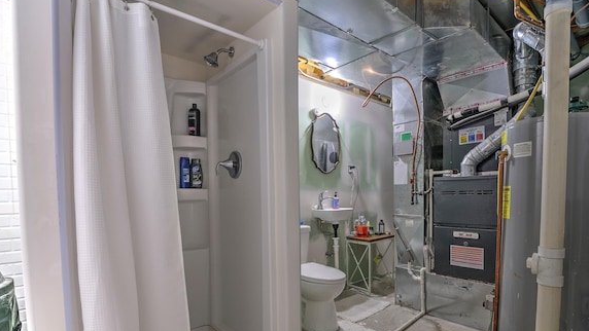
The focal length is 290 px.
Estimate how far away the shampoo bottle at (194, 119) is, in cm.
221.7
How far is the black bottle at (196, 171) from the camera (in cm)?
221.9
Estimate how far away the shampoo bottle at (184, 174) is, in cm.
219.3
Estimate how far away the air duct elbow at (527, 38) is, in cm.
199.3
